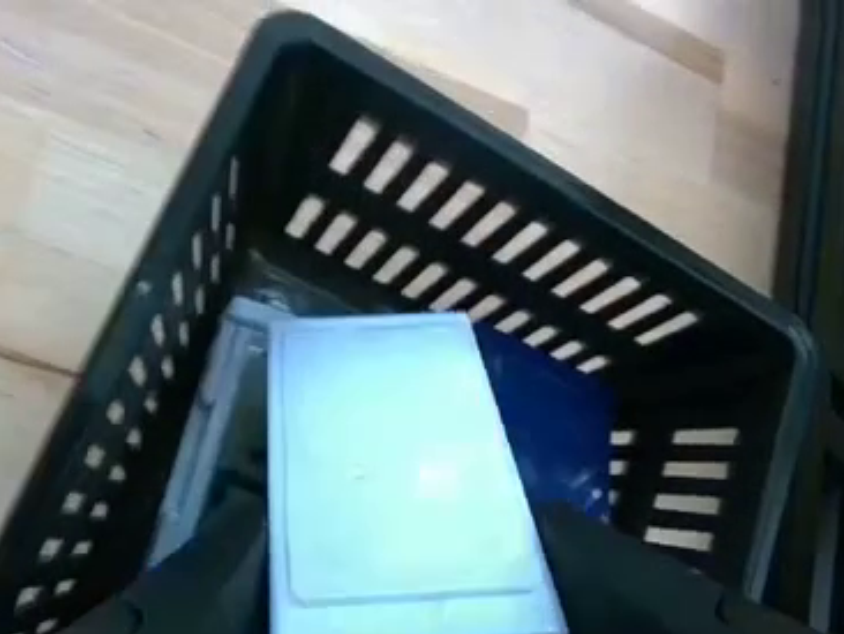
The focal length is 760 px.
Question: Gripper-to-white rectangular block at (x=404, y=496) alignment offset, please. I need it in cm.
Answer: 0.2 cm to the left; 1.0 cm up

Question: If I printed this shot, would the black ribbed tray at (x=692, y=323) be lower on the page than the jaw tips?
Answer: no

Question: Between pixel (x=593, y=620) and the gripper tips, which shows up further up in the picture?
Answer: the gripper tips

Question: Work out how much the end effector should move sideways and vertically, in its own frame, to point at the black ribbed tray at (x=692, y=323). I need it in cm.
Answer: 5.6 cm to the right; 2.1 cm up

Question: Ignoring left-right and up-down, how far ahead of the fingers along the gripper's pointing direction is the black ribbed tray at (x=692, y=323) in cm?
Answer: 4.3 cm

